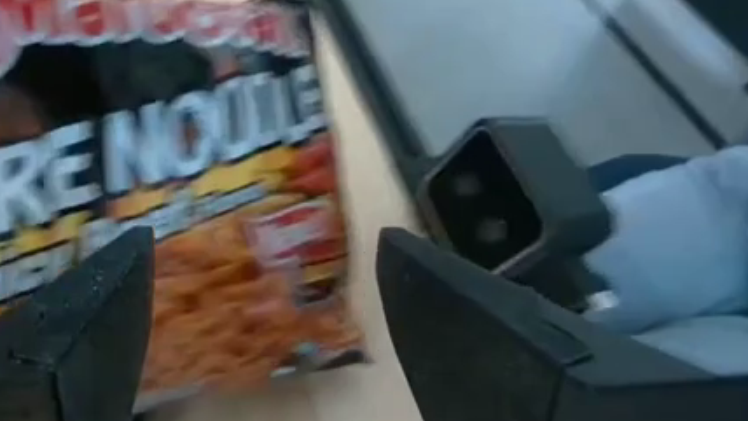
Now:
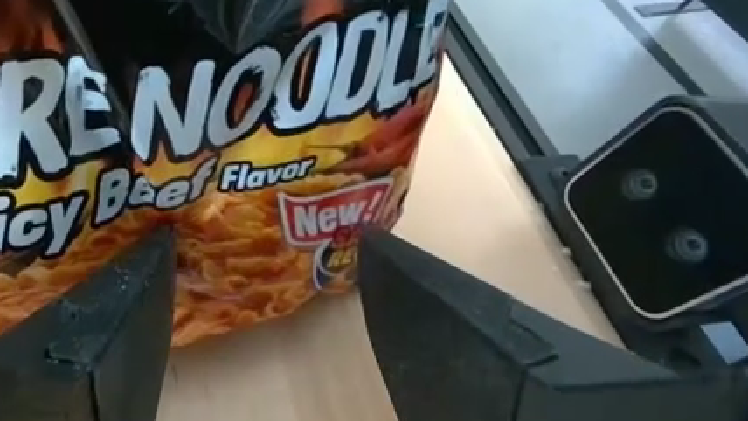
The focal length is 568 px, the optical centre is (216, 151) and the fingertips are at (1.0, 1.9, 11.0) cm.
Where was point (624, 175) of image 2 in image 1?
[459, 178]
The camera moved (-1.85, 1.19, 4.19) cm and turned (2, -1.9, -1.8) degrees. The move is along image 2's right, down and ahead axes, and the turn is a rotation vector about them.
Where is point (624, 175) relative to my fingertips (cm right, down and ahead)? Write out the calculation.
In image 1: (459, 178)
Lens distortion: small
Without the rotation = (459, 178) rotated by (-2, 1.9, 1.8) degrees = (481, 207)
Disparity in x = 481 - 624 = -143 px
Pixels from centre = 481 - 216 = 265 px
Depth = (focal length × move right - pixels from centre × move ahead) / disparity = (568 × (-1.85) - 265 × 4.19) / (-143) = (-1050.8 - 1110.35) / (-143) = -2161.15 / (-143) = 15.1 cm
Right of the camera ≈ 11.0 cm
Down from the camera ≈ 0.6 cm
Offset = (right, down, depth) - fingertips = (11.0, 0.6, 15.1) - (1.0, 1.9, 11.0) = (10.0, -1.3, 4.1) cm
Would closing now pinch that exact spot? no
